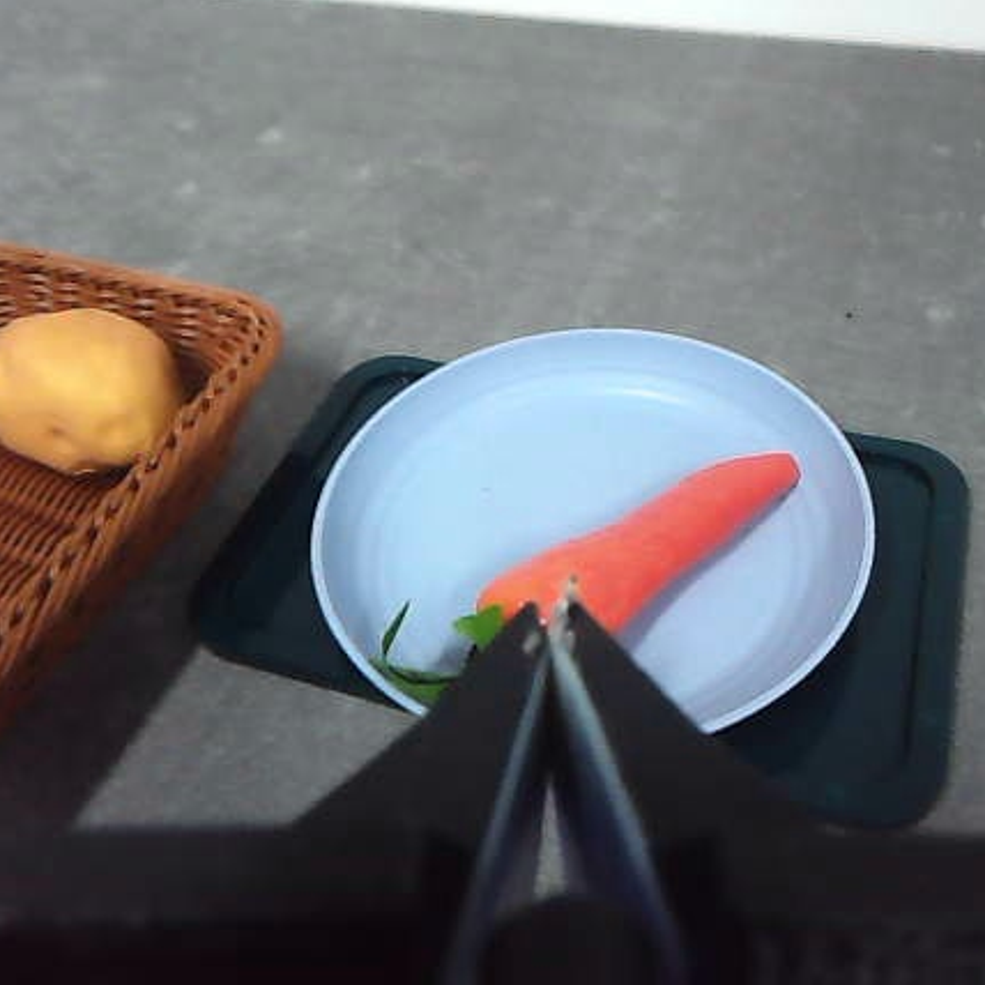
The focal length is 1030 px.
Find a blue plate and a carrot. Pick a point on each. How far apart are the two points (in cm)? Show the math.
Blue plate: pixel (466, 459), depth ≈ 41.2 cm
Carrot: pixel (645, 544), depth ≈ 34.5 cm
Difference across the image ≈ 7.0 cm
Depth difference = 41.2 - 34.5 = 6.7 cm
Total distance = √(difference across the image² + depth difference²) = √(7.0² + 6.7²) = 9.7 cm
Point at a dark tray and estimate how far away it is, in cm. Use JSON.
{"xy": [900, 643], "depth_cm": 35.1}
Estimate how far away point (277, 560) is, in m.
0.392
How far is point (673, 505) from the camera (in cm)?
35.9
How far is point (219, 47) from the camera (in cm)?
73.7
